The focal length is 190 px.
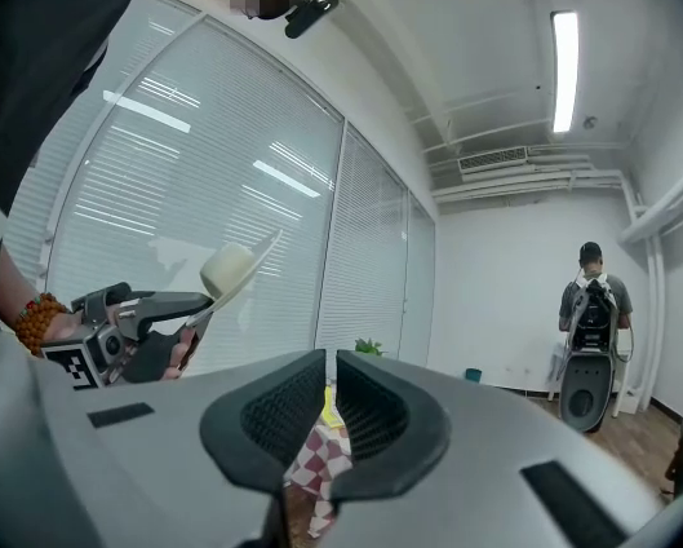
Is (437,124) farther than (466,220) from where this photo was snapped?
No

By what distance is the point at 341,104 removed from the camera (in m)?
1.133

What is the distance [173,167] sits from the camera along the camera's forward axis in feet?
1.601

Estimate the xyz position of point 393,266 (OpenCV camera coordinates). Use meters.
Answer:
(0.460, -0.060, 1.709)

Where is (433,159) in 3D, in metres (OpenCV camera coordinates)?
(1.535, -1.856, 2.754)

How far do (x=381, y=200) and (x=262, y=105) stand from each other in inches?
44.84

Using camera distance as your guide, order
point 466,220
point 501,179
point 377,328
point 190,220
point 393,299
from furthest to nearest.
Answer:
point 466,220 → point 501,179 → point 393,299 → point 377,328 → point 190,220

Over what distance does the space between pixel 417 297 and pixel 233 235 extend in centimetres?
207.5

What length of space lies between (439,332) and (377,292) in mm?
1929

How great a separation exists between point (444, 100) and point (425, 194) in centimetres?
128.1

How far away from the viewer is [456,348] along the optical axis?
2603 mm

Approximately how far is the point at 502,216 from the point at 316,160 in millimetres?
3075

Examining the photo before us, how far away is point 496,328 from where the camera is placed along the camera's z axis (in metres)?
2.324

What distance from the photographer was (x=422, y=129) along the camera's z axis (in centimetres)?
234.8

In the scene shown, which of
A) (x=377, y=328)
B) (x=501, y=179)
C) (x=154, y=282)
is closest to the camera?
(x=154, y=282)

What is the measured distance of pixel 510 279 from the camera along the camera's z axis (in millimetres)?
2315

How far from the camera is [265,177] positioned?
0.775m

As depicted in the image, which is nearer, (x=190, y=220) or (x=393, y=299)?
(x=190, y=220)

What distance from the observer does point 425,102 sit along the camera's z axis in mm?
1842

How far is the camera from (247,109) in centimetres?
66.5

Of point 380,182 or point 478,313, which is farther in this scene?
point 478,313

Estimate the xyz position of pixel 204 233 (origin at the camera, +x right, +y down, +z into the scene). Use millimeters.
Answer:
(-493, -141, 601)

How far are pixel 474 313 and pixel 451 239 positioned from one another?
1218mm
